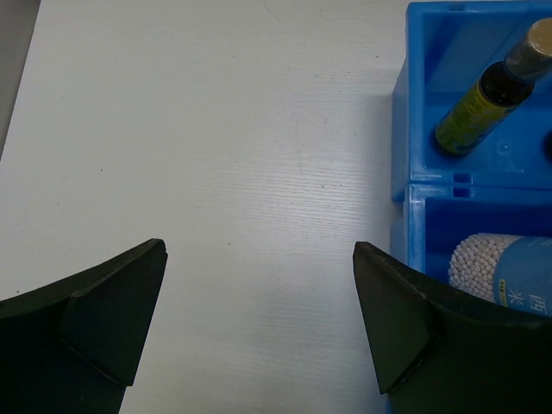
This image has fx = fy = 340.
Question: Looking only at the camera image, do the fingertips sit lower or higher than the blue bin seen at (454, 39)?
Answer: lower

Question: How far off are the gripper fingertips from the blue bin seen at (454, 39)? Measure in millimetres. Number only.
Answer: 268

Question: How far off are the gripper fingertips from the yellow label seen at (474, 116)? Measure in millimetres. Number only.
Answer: 234

